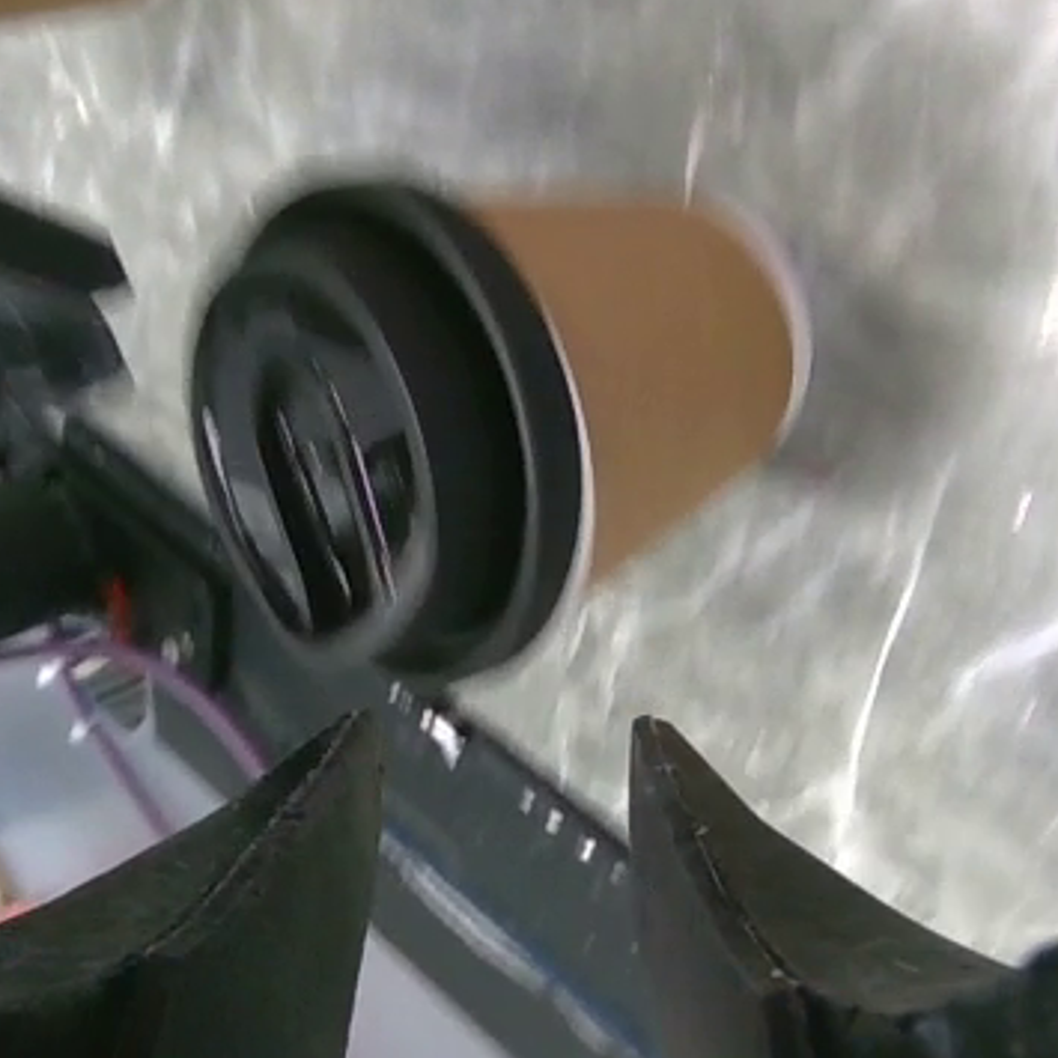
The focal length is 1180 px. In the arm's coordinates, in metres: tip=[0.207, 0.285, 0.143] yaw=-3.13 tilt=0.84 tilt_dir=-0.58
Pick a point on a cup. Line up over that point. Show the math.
Cup: pixel (490, 415)
Where the gripper would land: (957, 489)
Offset right in the image ≈ -0.025 m
Offset up in the image ≈ 0.033 m
Image right, in the arm's axes = (cos(yaw), sin(yaw)) = (cos(-3.13), sin(-3.13)) = (-1.000, -0.012)
Image up, in the arm's axes = (-sin(yaw), cos(yaw)) = (0.012, -1.000)
Move = offset right × image right + offset up × image up = -0.025 × (-1.000, -0.012) + 0.033 × (0.012, -1.000) = (0.025, -0.033) m
New position = tip + move = (0.207, 0.285) + (0.025, -0.033) = (0.232, 0.252) m
Length of the move = √(0.025² + (-0.033)²) = 0.041 m
Lined up already (within 0.02 m)? 0.041 ≥ 0.02, so no
